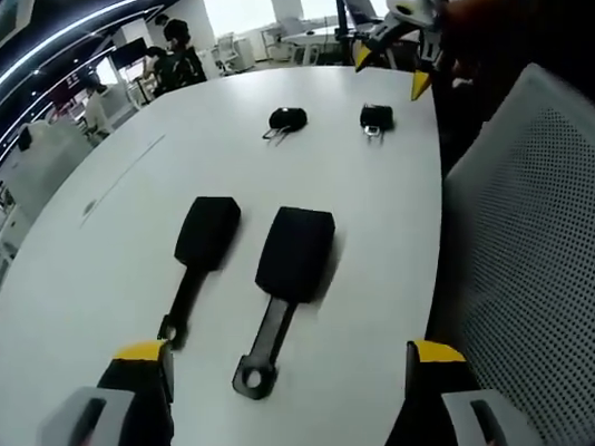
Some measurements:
Please estimate how far point (388,343) lies from point (227,262). Give it in centimetres. Return JSON.
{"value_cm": 16.1}
Estimate how far point (332,157) lies from point (380,115) in the physical scene. Give it in centimetres. Return JSON.
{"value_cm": 10.8}
How big is the depth gap between point (388,343) and point (157,375)? Give it in centimetres. Return JSON.
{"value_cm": 8.7}
Distance of point (227,262) from camera < 40 centimeters? Return JSON.
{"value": true}
